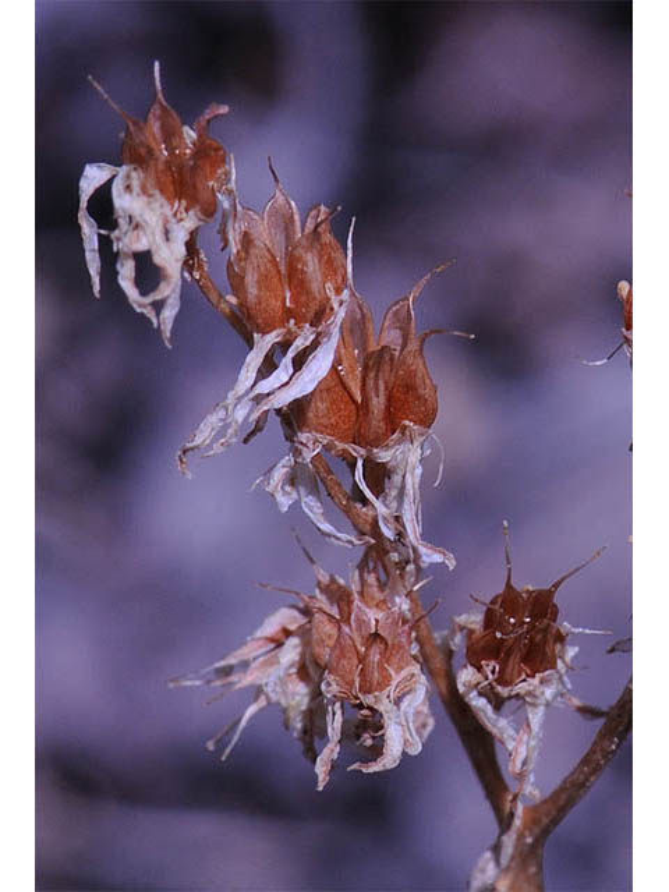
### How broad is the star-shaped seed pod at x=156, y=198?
0.006 metres.

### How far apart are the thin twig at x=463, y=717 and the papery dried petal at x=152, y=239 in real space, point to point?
0.027 metres.

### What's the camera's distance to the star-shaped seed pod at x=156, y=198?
0.078 metres.

